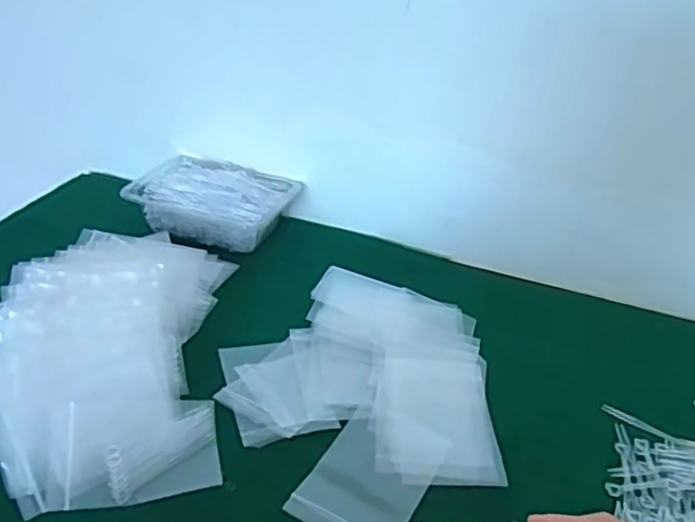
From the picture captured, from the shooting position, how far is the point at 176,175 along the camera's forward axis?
0.774 metres

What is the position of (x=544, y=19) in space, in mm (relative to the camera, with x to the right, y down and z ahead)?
(271, -334, 931)

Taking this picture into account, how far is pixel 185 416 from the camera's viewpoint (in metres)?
0.532

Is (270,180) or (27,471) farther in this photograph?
(270,180)

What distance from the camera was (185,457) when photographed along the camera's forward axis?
50.7cm

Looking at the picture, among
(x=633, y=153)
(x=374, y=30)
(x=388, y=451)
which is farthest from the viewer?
(x=374, y=30)

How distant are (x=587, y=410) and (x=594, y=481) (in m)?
0.079

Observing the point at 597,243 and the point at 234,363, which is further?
the point at 597,243

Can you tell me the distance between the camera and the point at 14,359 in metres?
0.518

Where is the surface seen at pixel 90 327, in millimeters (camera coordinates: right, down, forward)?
(-209, 54, 551)

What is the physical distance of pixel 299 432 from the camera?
1.759ft

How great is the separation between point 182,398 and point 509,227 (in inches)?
24.96

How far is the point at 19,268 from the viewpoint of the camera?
594mm

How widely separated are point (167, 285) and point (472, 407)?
28.4cm

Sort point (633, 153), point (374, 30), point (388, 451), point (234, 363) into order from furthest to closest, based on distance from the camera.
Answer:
point (374, 30)
point (633, 153)
point (234, 363)
point (388, 451)

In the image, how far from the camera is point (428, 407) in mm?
568

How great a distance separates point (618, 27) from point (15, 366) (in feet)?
2.659

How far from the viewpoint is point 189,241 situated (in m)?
0.758

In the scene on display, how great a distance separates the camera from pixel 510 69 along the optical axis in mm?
959

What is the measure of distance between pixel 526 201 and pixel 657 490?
55.9 cm

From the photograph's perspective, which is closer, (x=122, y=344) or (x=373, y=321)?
(x=122, y=344)

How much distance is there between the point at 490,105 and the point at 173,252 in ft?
1.792

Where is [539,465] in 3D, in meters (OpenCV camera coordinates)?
(0.150, 0.160, 0.529)
